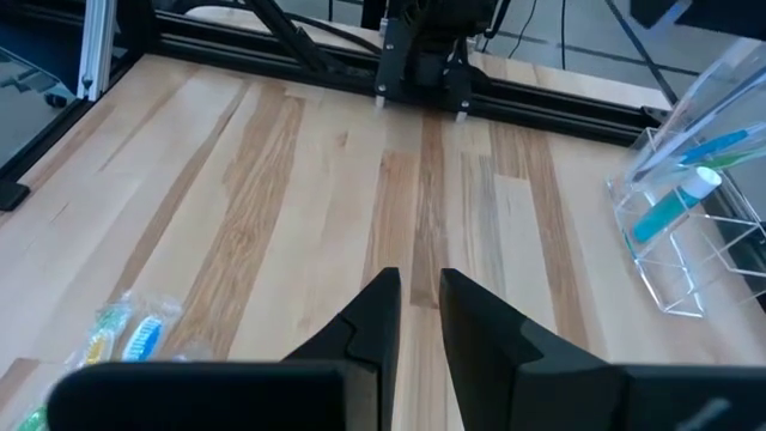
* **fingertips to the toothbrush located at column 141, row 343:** 220mm
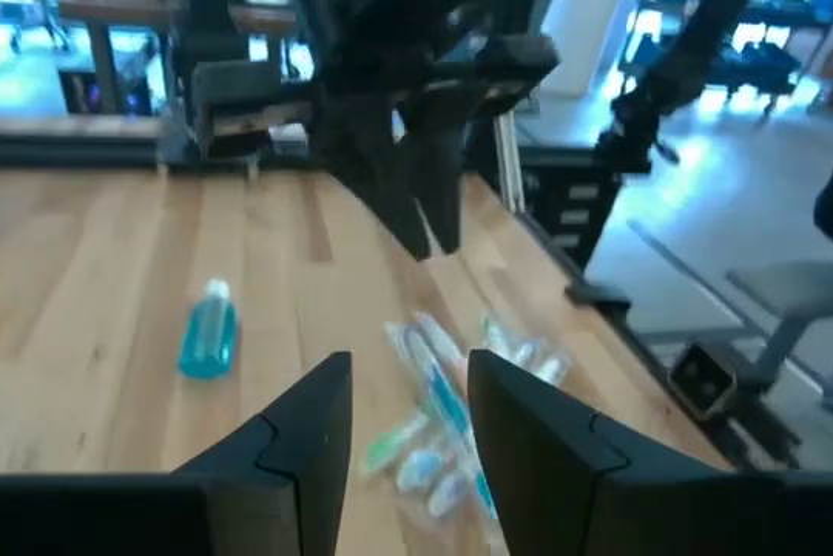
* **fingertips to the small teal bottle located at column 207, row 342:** 276mm
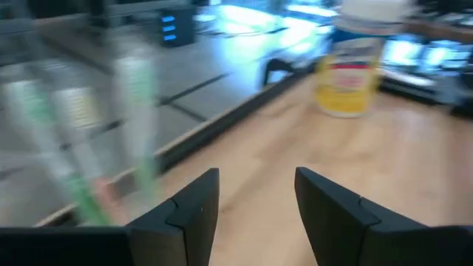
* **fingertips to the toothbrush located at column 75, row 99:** 155mm
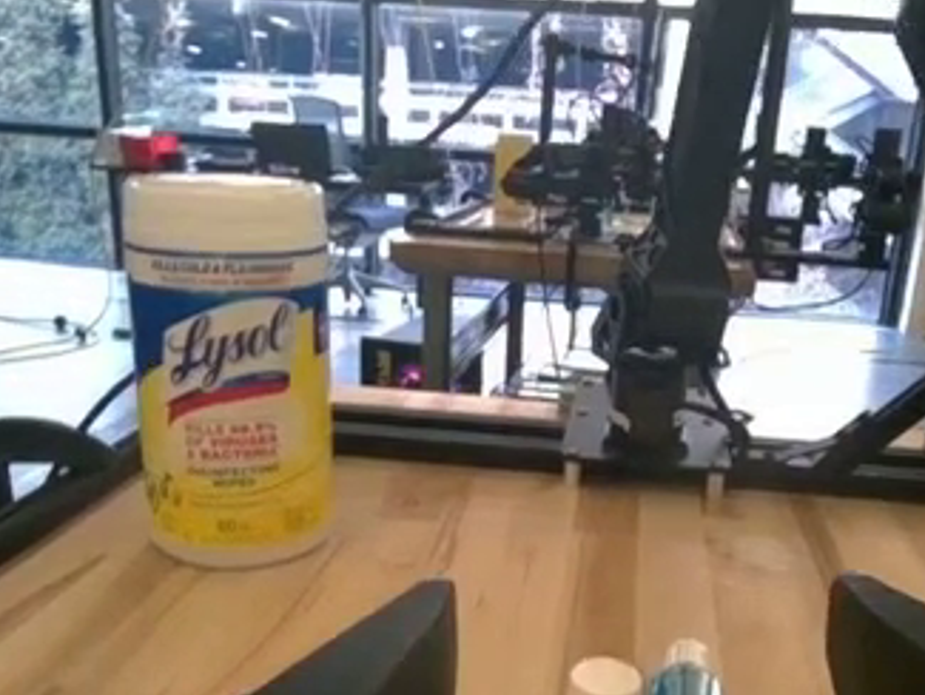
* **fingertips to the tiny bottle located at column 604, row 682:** 183mm
